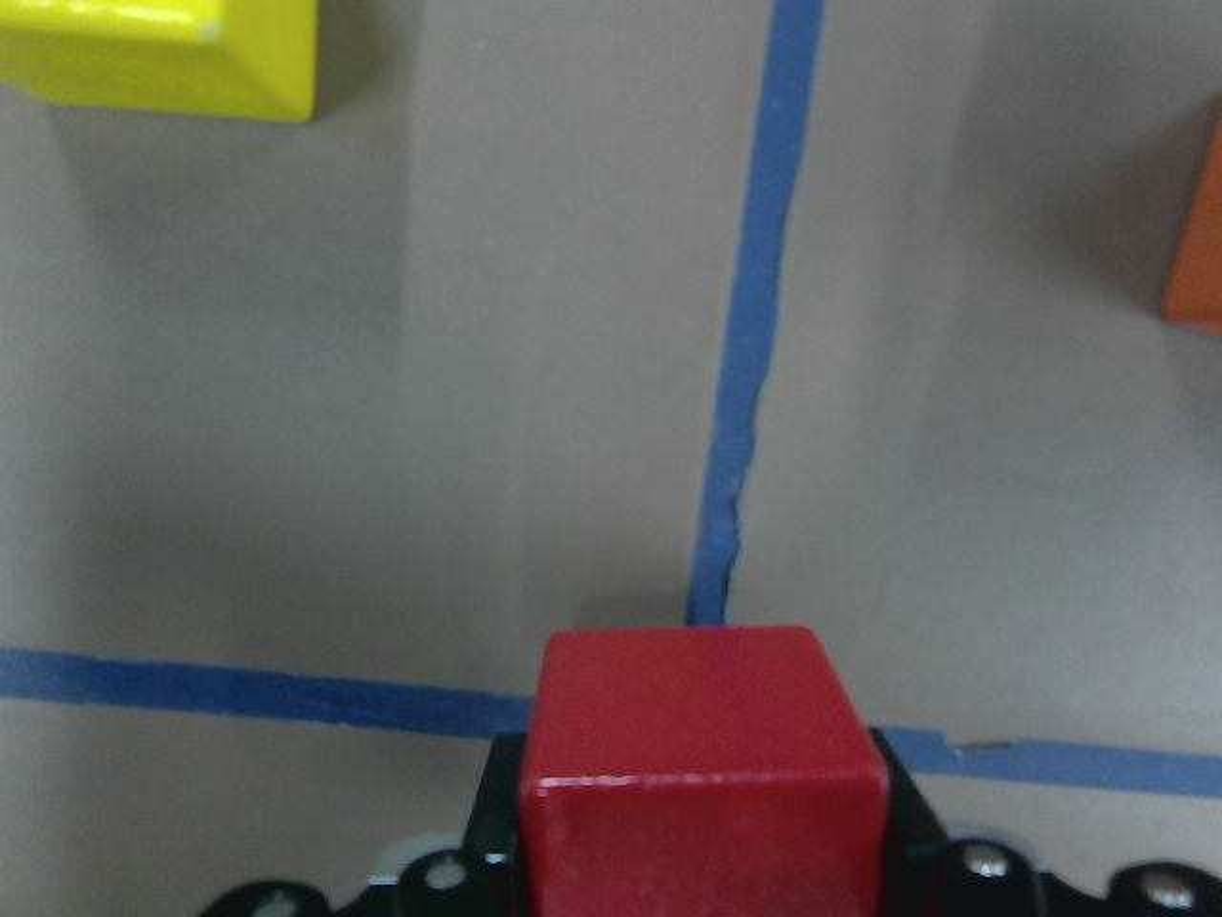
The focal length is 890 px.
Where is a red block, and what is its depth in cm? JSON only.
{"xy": [707, 772], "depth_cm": 11.6}
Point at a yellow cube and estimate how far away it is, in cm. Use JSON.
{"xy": [231, 58], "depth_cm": 12.6}
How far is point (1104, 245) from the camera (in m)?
0.172
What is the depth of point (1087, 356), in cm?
17.6
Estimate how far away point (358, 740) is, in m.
0.181
